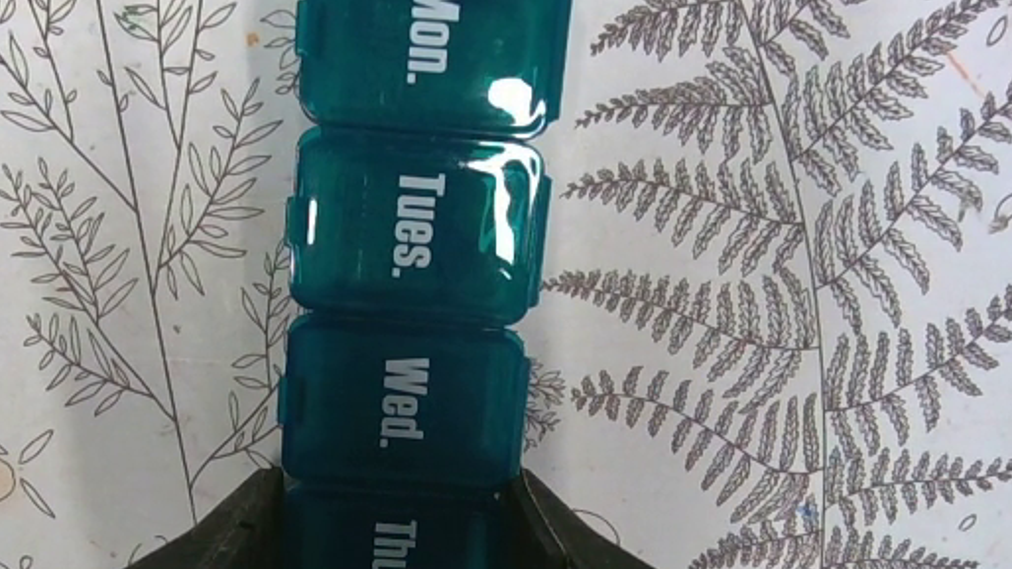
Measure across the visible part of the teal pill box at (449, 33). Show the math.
True span: about 4.1 cm
Opposite edges: (297, 22), (566, 42)
Span in pixels = sqrt((566 - 297)^2 + (42 - 22)^2) = 270 px
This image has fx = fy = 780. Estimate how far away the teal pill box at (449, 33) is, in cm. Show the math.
Depth = focal length * true span / span in pixels = 780 * 4.1 / 270 = 11.8 cm
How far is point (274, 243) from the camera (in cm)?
14.3
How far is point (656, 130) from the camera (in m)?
0.140
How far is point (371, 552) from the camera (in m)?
0.130
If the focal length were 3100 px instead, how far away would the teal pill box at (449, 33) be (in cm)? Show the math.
Depth = focal length * true span / span in pixels = 3100 * 4.1 / 270 = 47.1 cm
